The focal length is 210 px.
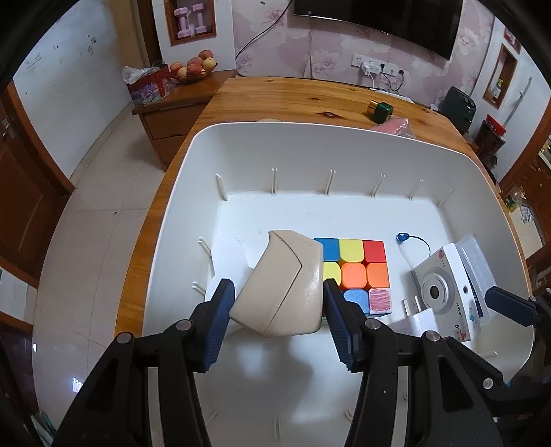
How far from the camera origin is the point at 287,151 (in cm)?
18.6

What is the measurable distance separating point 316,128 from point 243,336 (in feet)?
0.605

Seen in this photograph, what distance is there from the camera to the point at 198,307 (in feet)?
0.292

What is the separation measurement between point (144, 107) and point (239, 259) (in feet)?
3.423

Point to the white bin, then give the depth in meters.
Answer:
(344, 144), 0.177 meters

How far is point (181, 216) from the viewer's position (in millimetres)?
131

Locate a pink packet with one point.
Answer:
(393, 126)

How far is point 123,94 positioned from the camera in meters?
1.530

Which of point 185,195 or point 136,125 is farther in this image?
point 136,125

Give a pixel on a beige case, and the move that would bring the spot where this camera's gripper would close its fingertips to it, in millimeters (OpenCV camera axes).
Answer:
[282, 272], offset (4, -13, -24)

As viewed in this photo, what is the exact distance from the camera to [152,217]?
0.709 feet

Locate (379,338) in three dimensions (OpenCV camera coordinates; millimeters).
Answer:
(39, 41, 66)

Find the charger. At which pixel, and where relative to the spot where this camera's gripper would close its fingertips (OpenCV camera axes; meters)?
[418,318], offset (0.105, 0.031, -0.010)

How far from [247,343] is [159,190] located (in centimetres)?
20.7

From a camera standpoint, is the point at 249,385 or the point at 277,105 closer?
the point at 249,385

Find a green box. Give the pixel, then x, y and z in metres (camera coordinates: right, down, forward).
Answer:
[381,110], at (0.191, -0.219, 0.308)

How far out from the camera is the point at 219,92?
15.06 inches

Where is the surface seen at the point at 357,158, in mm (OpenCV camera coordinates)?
(80, -71, 190)

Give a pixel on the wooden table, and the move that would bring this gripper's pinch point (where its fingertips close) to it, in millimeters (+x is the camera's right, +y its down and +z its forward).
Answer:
[310, 96], offset (71, -312, 243)

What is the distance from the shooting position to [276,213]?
0.713 ft

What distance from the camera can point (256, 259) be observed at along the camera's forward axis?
0.192 metres

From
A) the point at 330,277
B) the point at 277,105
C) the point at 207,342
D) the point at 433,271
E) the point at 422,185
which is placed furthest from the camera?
the point at 277,105

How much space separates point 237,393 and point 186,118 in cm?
107.8
